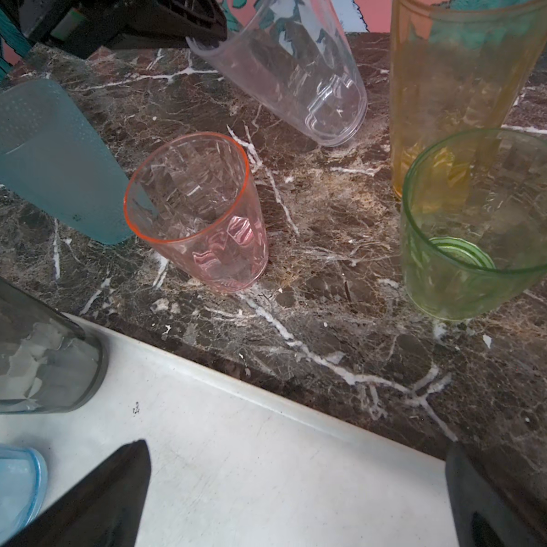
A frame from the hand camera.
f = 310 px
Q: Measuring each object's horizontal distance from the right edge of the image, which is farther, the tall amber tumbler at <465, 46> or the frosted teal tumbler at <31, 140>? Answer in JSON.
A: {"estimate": "the frosted teal tumbler"}
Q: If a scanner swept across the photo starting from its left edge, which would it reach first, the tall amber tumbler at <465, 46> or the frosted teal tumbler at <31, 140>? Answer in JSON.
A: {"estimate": "the frosted teal tumbler"}
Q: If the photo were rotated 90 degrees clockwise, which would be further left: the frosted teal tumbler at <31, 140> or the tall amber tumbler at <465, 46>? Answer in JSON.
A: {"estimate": "the frosted teal tumbler"}
